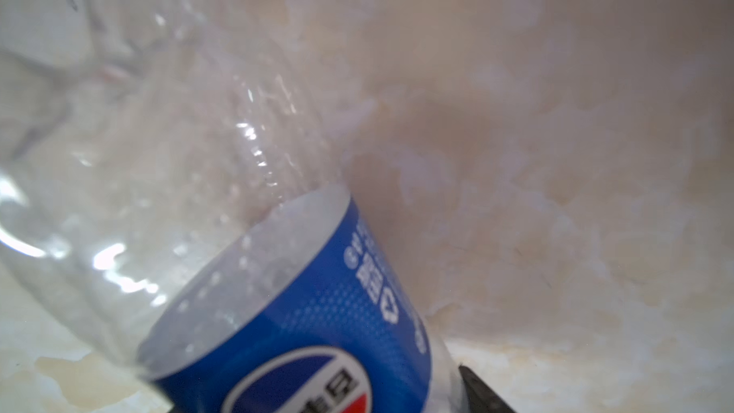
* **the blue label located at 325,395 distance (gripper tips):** 4.7 centimetres
